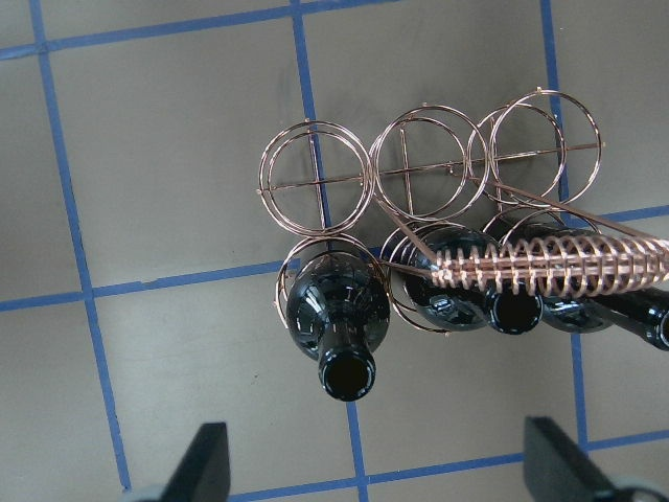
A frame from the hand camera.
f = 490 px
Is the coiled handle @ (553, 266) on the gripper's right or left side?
Right

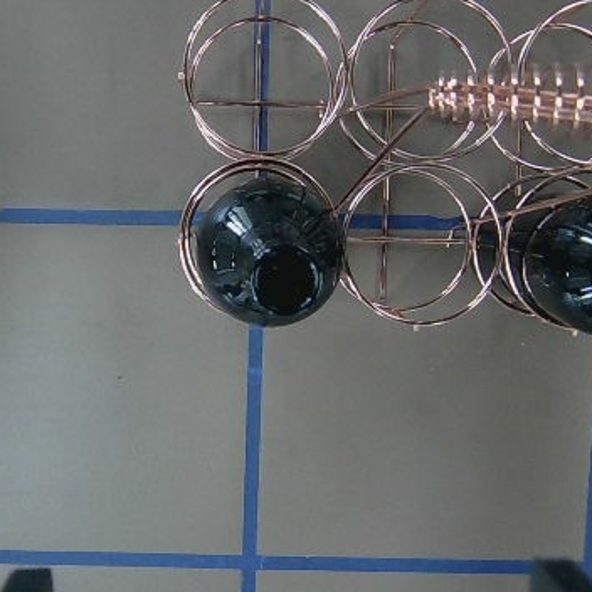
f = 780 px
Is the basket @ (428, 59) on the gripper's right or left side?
Right

